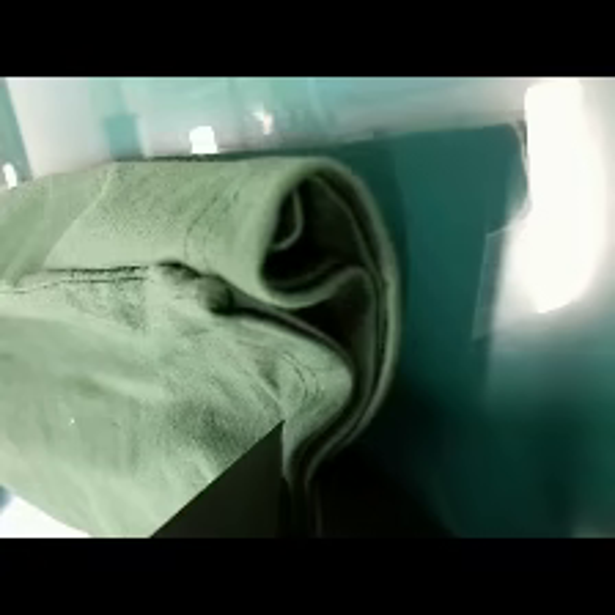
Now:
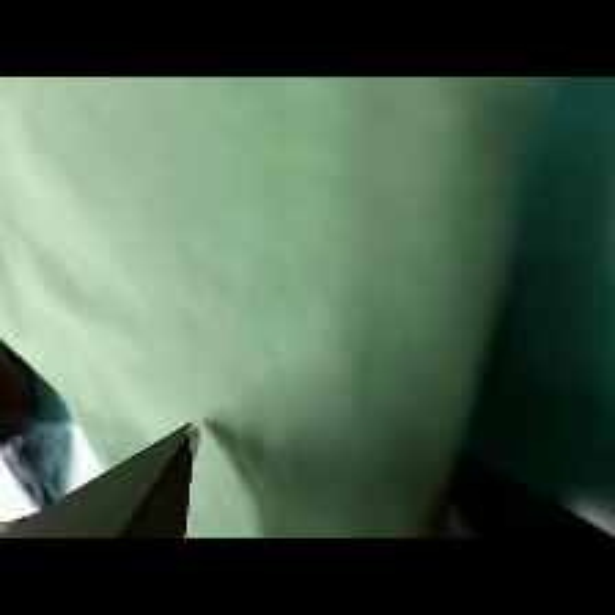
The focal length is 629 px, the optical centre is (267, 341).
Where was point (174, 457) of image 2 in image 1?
on the gripper
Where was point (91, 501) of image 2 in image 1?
on the gripper
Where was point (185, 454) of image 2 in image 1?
on the gripper
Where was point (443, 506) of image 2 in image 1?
on the gripper
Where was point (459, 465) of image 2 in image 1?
on the gripper
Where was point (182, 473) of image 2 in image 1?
on the gripper
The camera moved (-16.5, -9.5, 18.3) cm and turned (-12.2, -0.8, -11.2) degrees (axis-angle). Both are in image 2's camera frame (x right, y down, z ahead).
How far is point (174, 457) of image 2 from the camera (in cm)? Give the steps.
Same point in image 1: it moves with the camera, so can't triangulate
Depth by eye ≈ 14.4 cm
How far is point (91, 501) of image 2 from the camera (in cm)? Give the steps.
Same point in image 1: it moves with the camera, so can't triangulate
Depth by eye ≈ 11.9 cm
